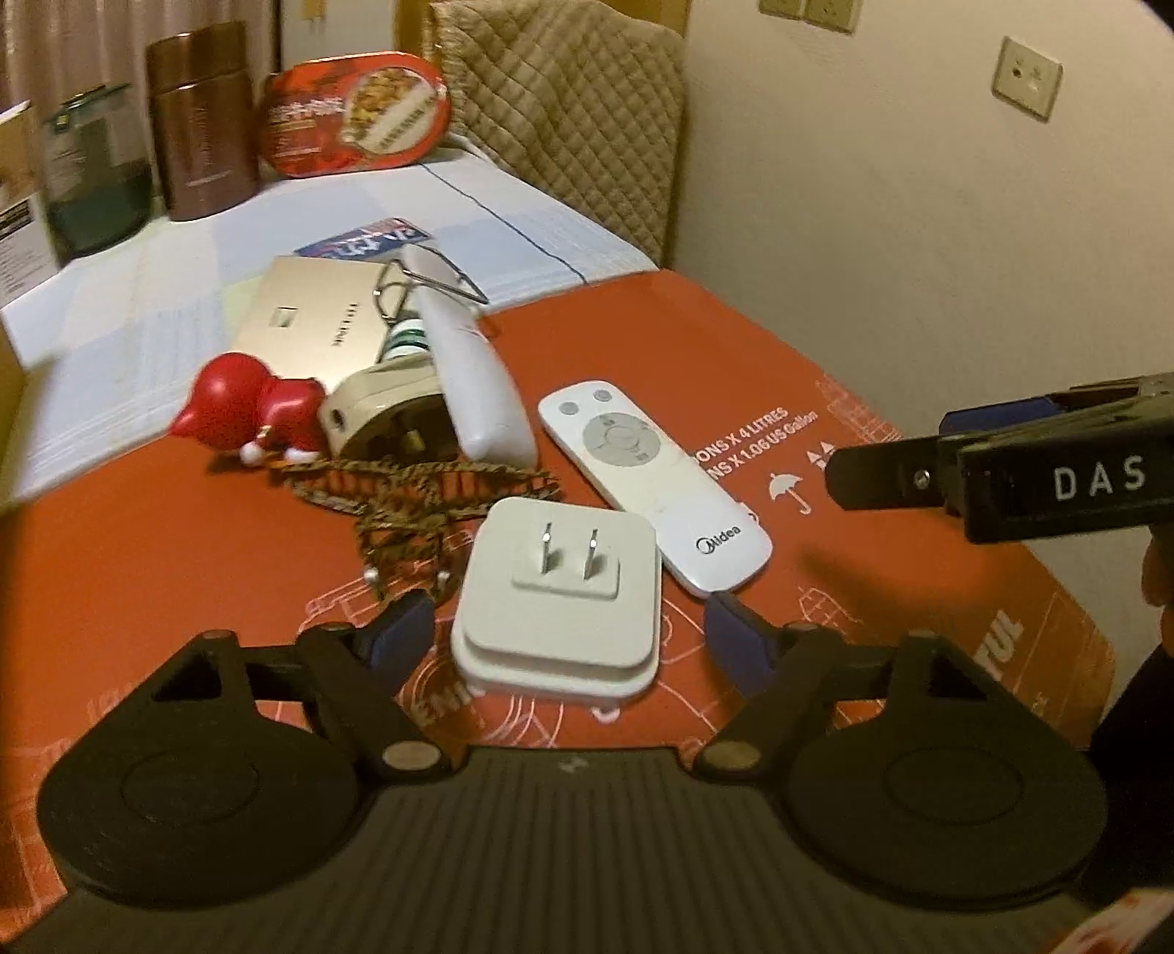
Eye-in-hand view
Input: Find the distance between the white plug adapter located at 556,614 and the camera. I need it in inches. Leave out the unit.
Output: 6.0
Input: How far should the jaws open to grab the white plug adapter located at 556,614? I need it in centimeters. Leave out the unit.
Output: 5.8
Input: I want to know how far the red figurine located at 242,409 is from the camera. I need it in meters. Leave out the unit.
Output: 0.197
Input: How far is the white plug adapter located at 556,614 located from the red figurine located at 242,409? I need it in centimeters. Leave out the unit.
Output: 15.5
